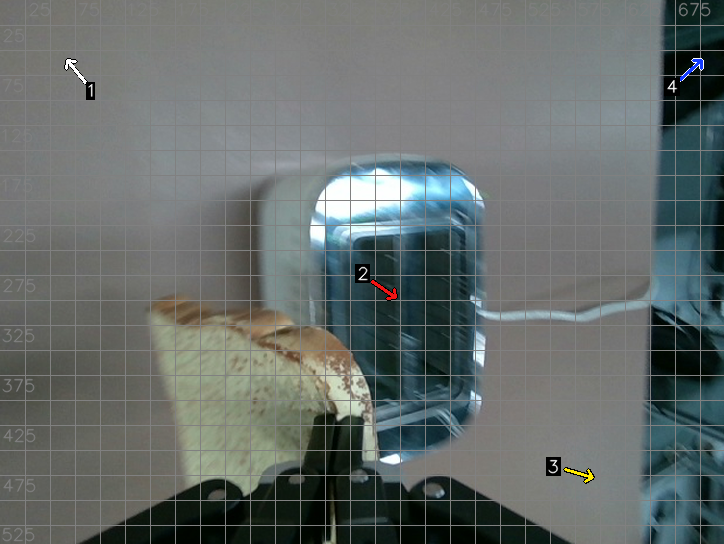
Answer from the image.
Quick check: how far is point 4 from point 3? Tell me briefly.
I'd say 1.18 meters.
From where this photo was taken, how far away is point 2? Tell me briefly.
About 0.36 meters from the camera.
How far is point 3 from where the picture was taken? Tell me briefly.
Close to 0.79 meters.
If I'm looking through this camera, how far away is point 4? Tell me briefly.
The camera is 1.23 meters from point 4.
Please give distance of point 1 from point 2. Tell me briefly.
My estimate is 0.35 meters.
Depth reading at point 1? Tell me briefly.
About 0.39 meters.
